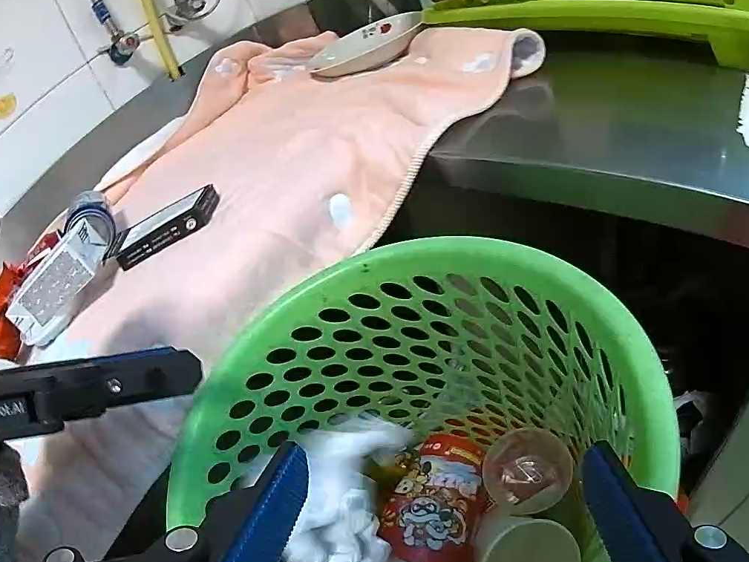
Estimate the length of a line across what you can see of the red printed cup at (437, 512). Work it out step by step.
True size ≈ 6.2 cm
Edges: (386, 502), (475, 521)
Size in pixels = √((475 - 386)² + (521 - 502)²) = 91 px
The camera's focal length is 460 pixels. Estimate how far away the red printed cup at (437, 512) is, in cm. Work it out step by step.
Distance = focal length · true size / size in pixels = 460 · 6.2 / 91 = 31.3 cm
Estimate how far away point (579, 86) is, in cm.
33.2
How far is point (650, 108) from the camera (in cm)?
28.3
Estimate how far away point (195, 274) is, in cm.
28.8
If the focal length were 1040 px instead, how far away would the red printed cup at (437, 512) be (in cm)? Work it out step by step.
Distance = focal length · true size / size in pixels = 1040 · 6.2 / 91 = 70.9 cm
